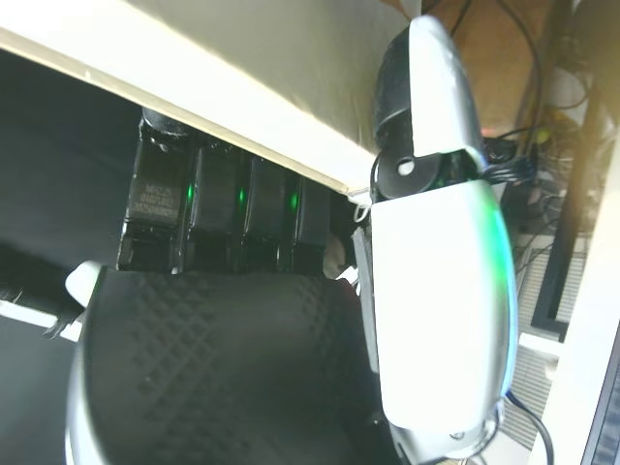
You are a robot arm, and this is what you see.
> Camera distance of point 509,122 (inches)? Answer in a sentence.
The z-distance from the camera to point 509,122 is 21.8 inches.
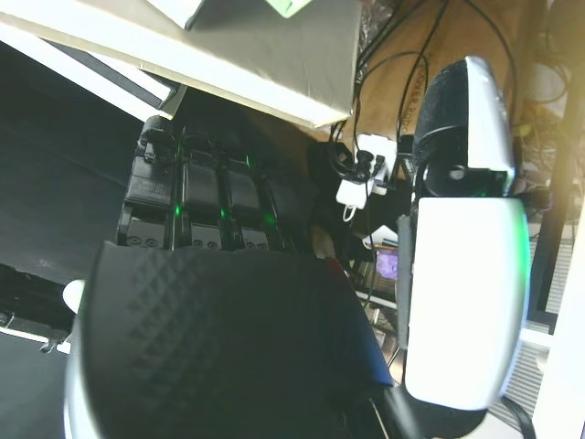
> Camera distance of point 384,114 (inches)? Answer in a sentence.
The z-distance from the camera to point 384,114 is 25.2 inches.
